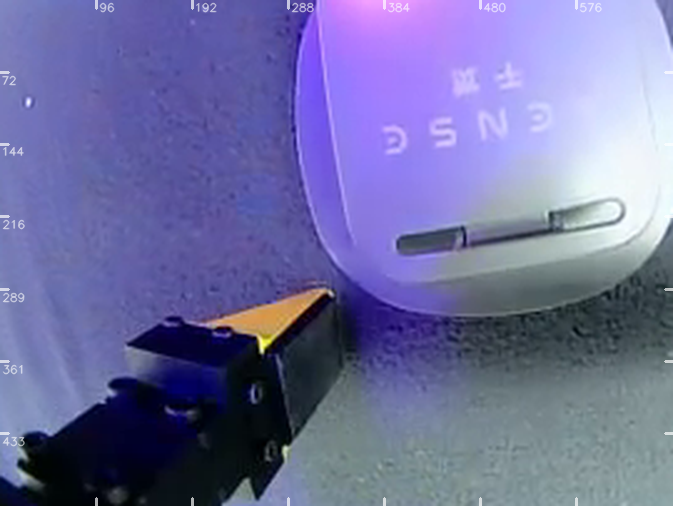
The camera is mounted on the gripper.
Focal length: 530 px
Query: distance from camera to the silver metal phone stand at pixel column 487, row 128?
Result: Roughly 0.086 meters
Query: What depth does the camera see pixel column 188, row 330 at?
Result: Roughly 0.090 meters
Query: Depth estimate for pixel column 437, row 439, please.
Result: Roughly 0.126 meters
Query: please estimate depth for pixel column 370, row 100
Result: Roughly 0.091 meters
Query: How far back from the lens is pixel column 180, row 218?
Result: Roughly 0.130 meters
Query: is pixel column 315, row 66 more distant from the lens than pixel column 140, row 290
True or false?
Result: False
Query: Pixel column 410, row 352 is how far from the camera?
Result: Roughly 0.121 meters
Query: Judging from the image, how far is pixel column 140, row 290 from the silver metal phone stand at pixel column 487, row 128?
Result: Roughly 0.103 meters
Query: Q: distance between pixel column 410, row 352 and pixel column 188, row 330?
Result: Roughly 0.053 meters
